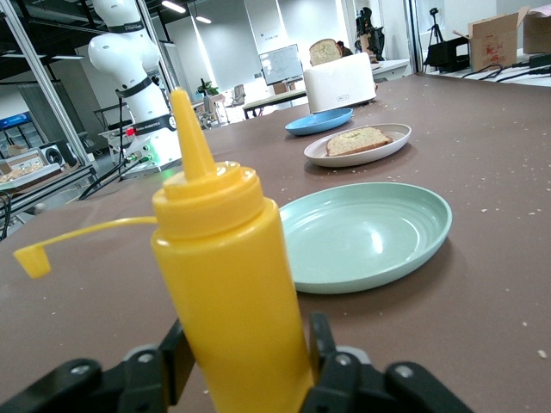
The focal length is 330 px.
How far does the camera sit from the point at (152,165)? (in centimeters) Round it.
Somewhere near 103 centimeters.
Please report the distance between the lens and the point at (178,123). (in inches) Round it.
Estimated at 4 inches.
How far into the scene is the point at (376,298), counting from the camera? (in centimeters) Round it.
The depth is 26 centimeters.
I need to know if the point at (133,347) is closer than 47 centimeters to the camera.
yes
